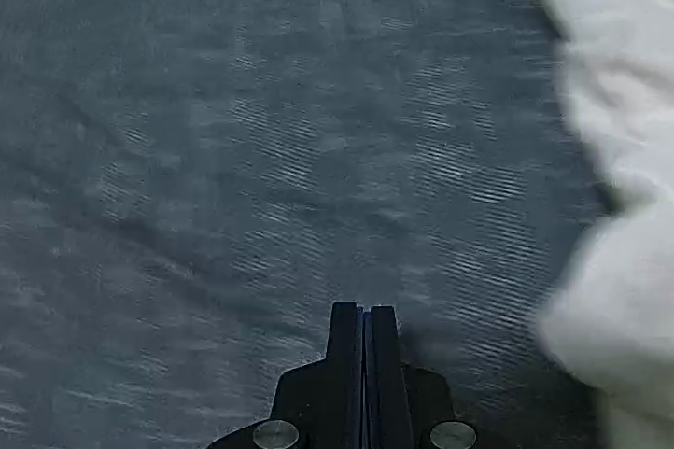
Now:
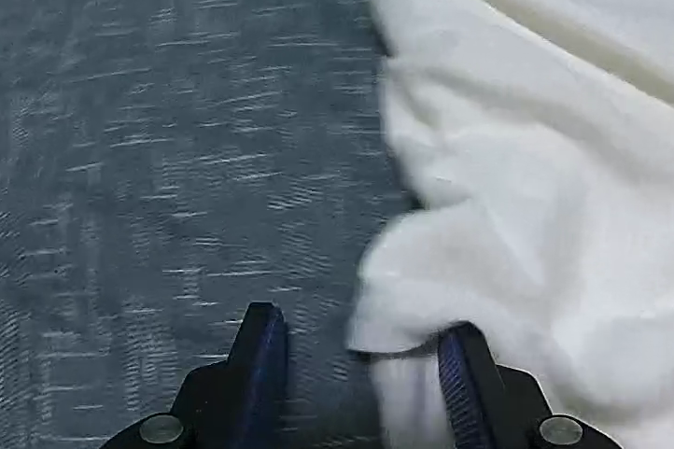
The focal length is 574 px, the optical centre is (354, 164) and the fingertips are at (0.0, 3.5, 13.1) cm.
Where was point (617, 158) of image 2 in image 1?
out of view
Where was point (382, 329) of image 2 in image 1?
[594, 319]
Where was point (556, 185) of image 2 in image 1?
out of view
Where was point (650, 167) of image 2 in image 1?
out of view
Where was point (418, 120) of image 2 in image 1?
[605, 107]
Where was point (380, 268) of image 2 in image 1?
[596, 258]
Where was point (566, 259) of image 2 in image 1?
out of view
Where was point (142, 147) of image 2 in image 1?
[344, 149]
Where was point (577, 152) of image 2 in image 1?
out of view
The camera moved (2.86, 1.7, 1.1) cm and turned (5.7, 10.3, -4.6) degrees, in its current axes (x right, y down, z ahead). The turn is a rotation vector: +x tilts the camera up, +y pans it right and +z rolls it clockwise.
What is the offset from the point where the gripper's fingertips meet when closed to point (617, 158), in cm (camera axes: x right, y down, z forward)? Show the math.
Same point in image 1: out of view, so can't triangulate
Depth ≈ 16.6 cm
Right of the camera ≈ 8.2 cm
Down from the camera ≈ -0.2 cm
Offset = (right, down, depth) - fingertips = (8.2, -0.2, 16.6) - (0.0, 3.5, 13.1) = (8.2, -3.7, 3.5) cm
Between the fingers? no
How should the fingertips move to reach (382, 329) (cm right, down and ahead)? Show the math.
Same point in image 1: (594, 319)
Lens distortion: too large to triangulate
Depth ≈ 13.2 cm
Right of the camera = (x - centre x) * depth / focal length = (382 - 354) * 13.2 / 574 = 0.6 cm
Down from the camera = (y - centre y) * depth / focal length = (329 - 164) * 13.2 / 574 = 3.8 cm
Offset = (right, down, depth) - fingertips = (0.6, 3.8, 13.2) - (0.0, 3.5, 13.1) = (0.6, 0.3, 0.1) cm
Between the fingers? yes
